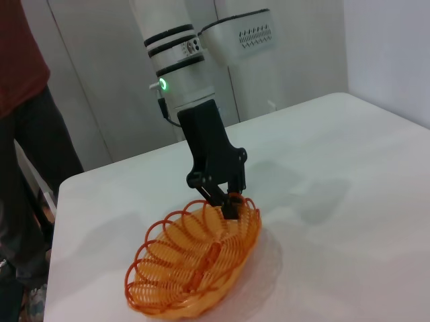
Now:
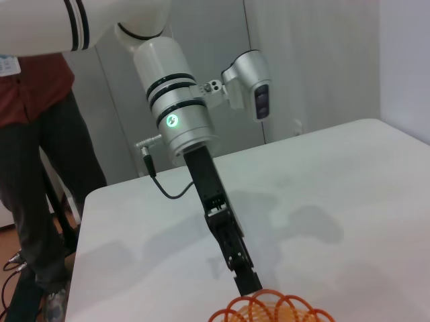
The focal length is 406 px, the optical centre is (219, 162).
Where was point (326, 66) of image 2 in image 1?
[295, 44]
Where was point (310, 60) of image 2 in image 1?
[280, 39]
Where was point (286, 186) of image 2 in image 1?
[261, 160]
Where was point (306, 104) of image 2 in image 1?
[278, 84]
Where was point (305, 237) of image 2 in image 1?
[281, 206]
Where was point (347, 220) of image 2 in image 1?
[320, 187]
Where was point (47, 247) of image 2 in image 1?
[26, 242]
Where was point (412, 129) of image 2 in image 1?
[378, 99]
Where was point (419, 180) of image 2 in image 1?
[386, 146]
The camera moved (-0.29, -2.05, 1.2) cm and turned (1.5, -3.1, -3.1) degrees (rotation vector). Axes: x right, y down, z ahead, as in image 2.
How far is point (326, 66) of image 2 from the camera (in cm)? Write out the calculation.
In image 1: (295, 44)
Lens distortion: small
Corrected for the turn = (295, 44) rotated by (-1.5, 3.1, 3.1) degrees = (323, 59)
Parallax in y = 59 − 66 = -7 px, too small to triangulate
Depth by eye ≈ 107.4 cm
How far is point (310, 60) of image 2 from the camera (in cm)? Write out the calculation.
In image 1: (280, 39)
Lens distortion: small
Corrected for the turn = (280, 39) rotated by (-1.5, 3.1, 3.1) degrees = (308, 53)
Parallax in y = 53 − 60 = -7 px, too small to triangulate
Depth by eye ≈ 115.6 cm
